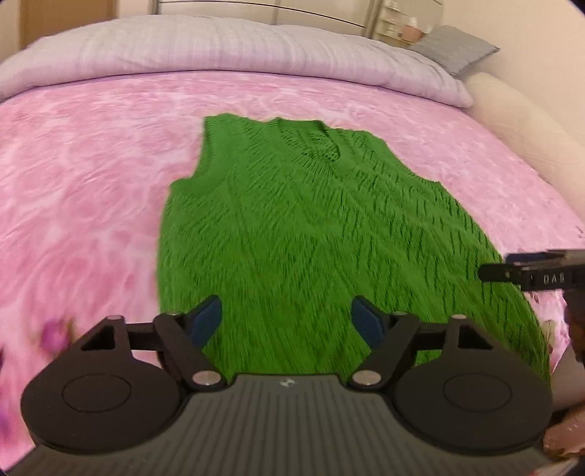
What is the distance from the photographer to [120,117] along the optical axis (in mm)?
372

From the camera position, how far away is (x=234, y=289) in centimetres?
19.5

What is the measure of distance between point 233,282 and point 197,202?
10.0 cm

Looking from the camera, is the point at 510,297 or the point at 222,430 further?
the point at 510,297

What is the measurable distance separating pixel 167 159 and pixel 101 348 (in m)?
0.294

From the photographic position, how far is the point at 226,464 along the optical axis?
0.117ft

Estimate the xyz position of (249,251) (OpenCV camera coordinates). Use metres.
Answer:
(-0.037, 0.011, 0.222)

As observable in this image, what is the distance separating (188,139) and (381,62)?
73.9cm

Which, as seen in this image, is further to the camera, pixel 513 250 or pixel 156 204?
pixel 513 250

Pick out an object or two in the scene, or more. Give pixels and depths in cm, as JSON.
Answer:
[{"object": "grey pillow", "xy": [453, 51], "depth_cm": 86.2}, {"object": "green knitted sleeveless vest", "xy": [303, 234], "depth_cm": 24.2}, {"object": "lilac duvet roll", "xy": [227, 55], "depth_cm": 59.1}, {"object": "pink floral blanket", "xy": [84, 190], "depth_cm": 24.6}]

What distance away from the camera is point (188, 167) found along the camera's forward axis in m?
0.309

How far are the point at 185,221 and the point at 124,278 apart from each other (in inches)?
3.03

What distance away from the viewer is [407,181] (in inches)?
14.50

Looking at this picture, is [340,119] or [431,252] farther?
[340,119]

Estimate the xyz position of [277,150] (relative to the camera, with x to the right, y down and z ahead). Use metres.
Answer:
(-0.024, -0.115, 0.351)

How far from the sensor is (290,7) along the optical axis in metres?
1.204

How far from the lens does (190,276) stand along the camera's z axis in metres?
0.197

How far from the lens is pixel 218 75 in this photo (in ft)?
1.916
